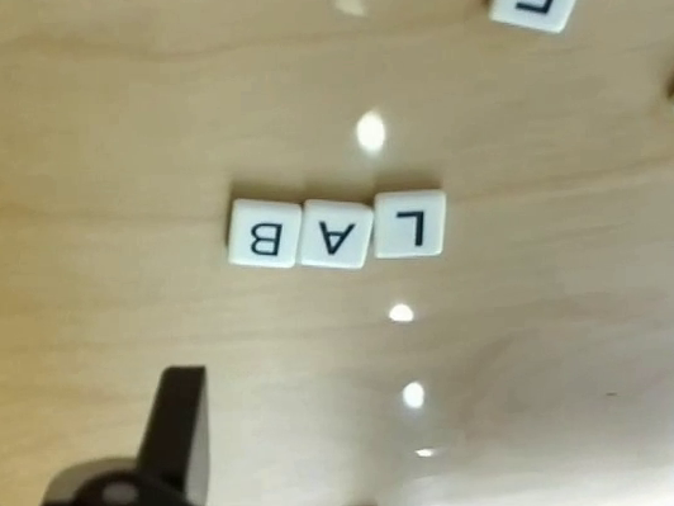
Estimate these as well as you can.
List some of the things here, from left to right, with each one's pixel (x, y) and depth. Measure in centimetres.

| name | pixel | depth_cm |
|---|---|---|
| white letter tile | [261, 233] | 24.7 |
| white letter tile | [407, 223] | 24.7 |

